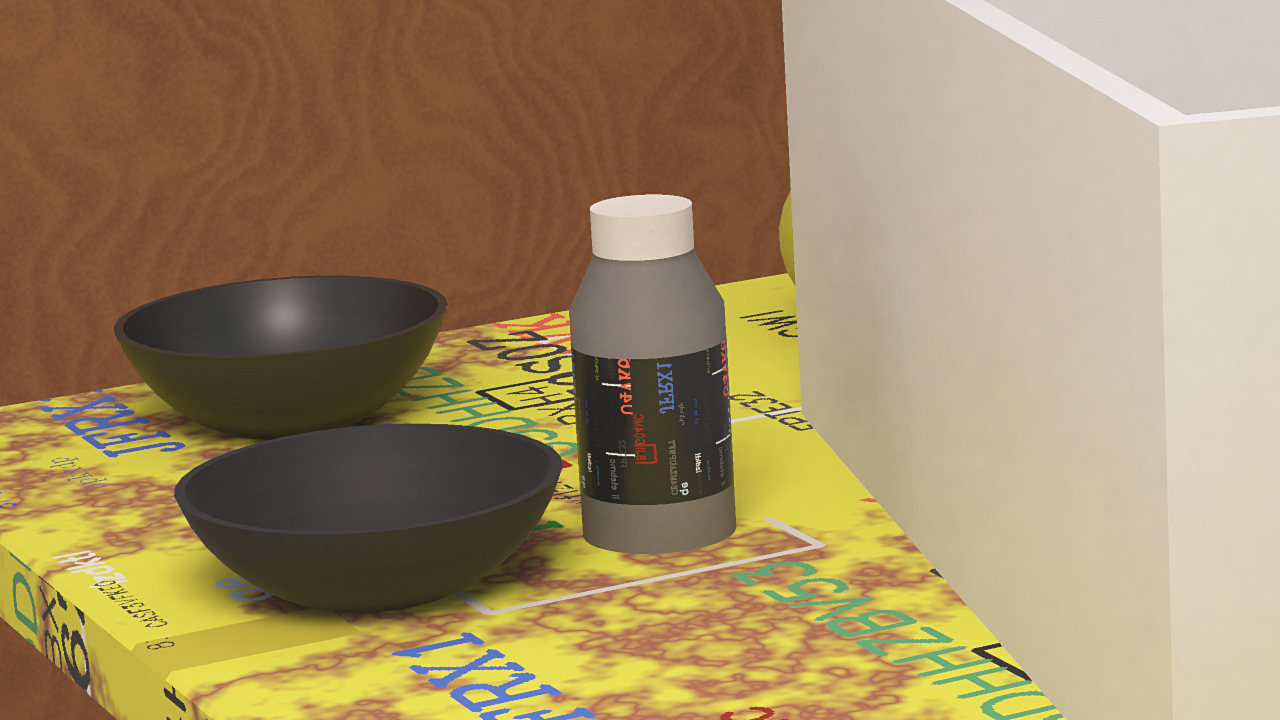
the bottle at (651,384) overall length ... 11cm
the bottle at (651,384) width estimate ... 5cm
